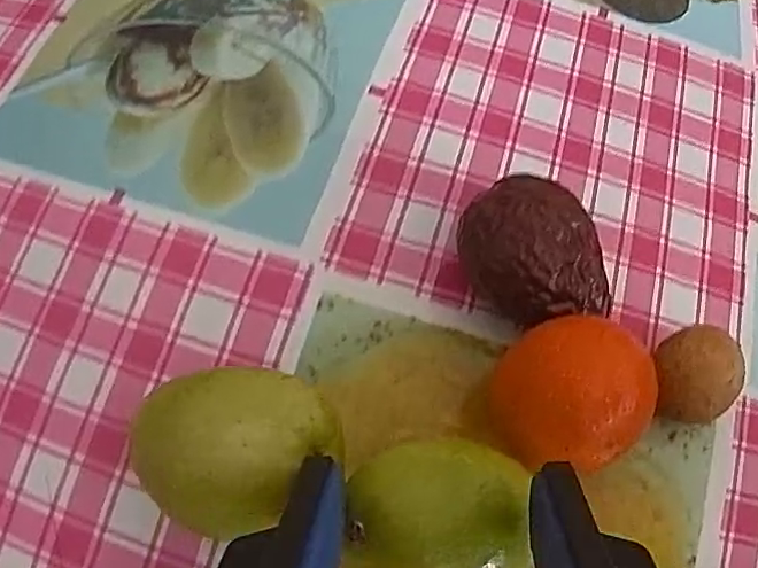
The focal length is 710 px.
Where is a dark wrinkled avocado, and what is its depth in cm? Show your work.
Location: (534, 255)
Edge pixels: (460, 265), (599, 236)
Size in the image = sqrt((599 - 460)^2 + (265 - 236)^2) = 142 px
True size: about 3.6 cm
Depth = focal length * true size / size in the image = 710 * 3.6 / 142 = 18.0 cm
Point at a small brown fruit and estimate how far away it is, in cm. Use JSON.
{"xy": [701, 375], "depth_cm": 16.5}
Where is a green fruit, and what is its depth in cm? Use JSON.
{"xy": [436, 547], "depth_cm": 12.1}
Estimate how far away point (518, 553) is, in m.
0.125
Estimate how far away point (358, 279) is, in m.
0.186
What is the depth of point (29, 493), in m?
0.150
